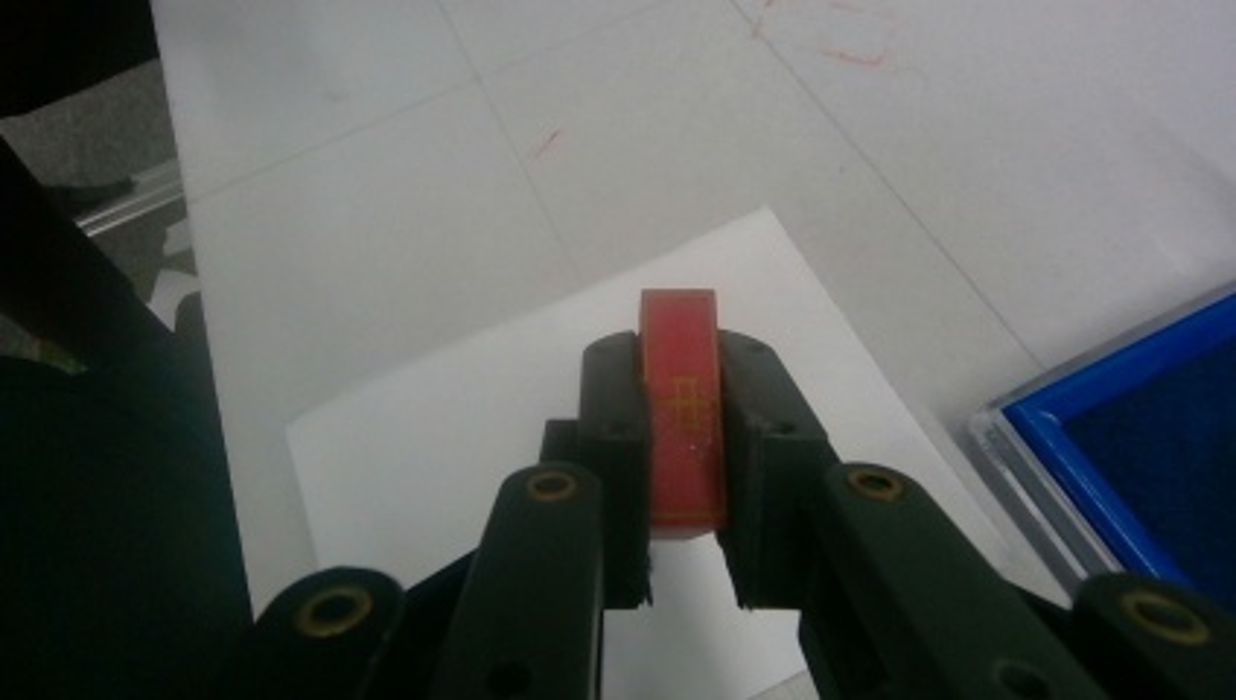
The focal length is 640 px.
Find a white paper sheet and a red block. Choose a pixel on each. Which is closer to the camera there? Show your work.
White paper sheet: pixel (409, 447), depth ≈ 16.4 cm
Red block: pixel (680, 310), depth ≈ 9.6 cm
Compare the depths: 9.6 < 16.4
Closer to the camera: red block
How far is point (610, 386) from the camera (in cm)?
9.0
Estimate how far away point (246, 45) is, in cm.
23.8
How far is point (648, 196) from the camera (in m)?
0.189
